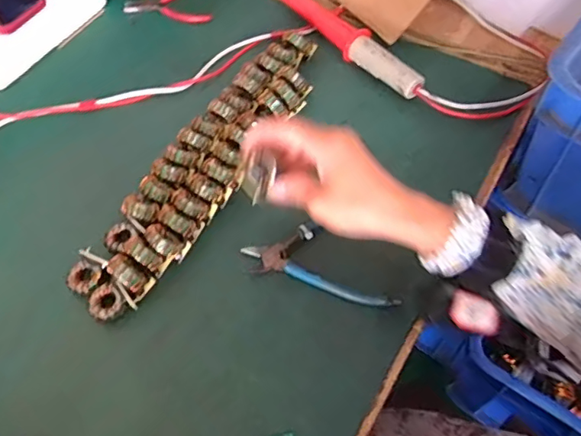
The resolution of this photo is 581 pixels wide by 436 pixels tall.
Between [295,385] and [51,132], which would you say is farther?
[51,132]

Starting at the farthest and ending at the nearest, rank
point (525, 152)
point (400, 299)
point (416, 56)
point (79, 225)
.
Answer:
1. point (416, 56)
2. point (525, 152)
3. point (79, 225)
4. point (400, 299)

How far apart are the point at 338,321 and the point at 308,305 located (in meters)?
0.030

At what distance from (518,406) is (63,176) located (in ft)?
2.123

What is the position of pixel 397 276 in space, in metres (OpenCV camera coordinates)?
(0.096, 0.052, 0.482)

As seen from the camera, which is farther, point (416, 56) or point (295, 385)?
point (416, 56)

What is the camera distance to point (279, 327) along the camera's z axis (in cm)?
47.4

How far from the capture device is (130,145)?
1.919 feet

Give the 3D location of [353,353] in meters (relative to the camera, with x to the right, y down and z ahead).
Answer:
(0.054, 0.117, 0.466)

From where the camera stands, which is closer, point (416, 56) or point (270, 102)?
point (270, 102)

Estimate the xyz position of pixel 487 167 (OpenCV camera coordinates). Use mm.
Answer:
(213, -55, 576)

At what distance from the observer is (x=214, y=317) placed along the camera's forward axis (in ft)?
1.567

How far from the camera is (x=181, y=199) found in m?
0.509

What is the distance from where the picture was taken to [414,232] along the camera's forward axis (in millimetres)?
396

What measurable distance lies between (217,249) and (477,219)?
0.801 ft

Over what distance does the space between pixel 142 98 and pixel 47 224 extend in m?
0.191

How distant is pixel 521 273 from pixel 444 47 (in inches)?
14.57

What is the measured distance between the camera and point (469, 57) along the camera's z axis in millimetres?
654

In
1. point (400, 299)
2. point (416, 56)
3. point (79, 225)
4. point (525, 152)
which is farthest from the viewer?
point (416, 56)

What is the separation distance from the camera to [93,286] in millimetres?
478

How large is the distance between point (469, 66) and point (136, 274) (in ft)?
1.556

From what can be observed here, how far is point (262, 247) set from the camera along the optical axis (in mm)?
515

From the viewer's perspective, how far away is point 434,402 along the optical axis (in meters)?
0.879
